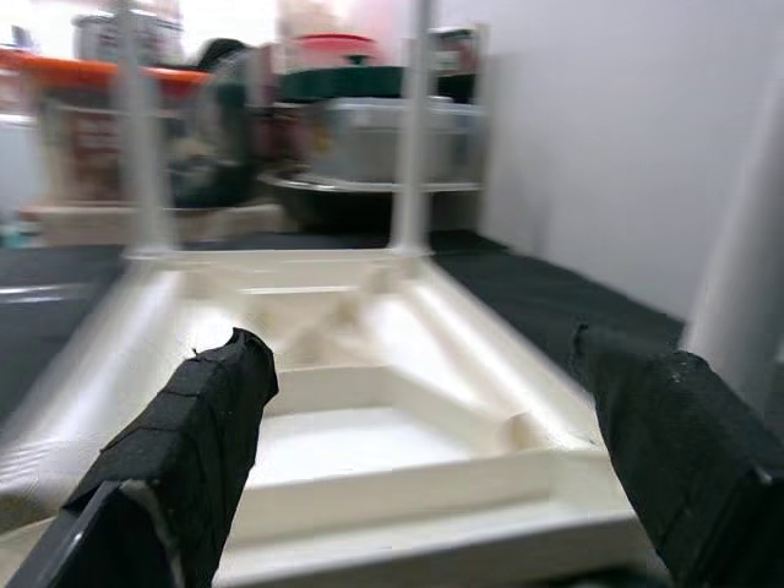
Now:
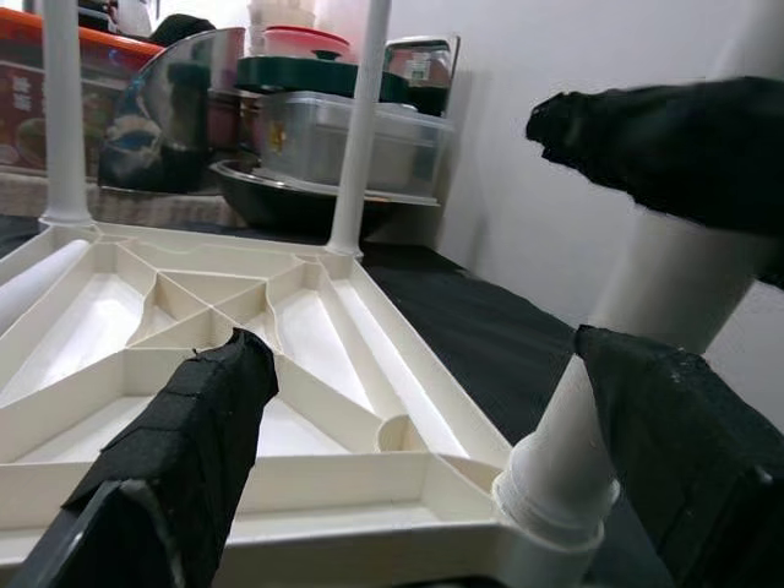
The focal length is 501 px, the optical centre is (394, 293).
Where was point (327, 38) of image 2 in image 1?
[355, 40]
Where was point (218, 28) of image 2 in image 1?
[253, 47]
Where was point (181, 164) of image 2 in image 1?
[233, 179]
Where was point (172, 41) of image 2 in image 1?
[210, 65]
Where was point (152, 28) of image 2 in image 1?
[186, 55]
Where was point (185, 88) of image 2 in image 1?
[231, 108]
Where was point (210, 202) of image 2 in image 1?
[265, 211]
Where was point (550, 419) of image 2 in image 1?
hidden
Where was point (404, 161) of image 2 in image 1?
[443, 150]
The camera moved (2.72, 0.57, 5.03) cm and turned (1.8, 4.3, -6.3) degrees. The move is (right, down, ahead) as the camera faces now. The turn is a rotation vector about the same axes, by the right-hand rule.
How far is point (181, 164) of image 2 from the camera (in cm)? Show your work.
Same point in image 1: (233, 179)
Lens distortion: small
Without the rotation = (233, 179) rotated by (-1.8, -4.3, 6.3) degrees = (205, 173)
Shift in x = 205 − 181 = 24 px
Pixels from centre = 205 − 394 = -189 px
Depth = (focal length × move right − pixels from centre × move ahead) / shift = (501 × 2.72 − (-189) × 5.03) / 24 = (1362.72 − (-950.67)) / 24 = 2313.39 / 24 = 96.4 cm
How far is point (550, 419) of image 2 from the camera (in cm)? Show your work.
Same point in image 1: hidden, so can't triangulate
Estimated depth ≈ 21.2 cm
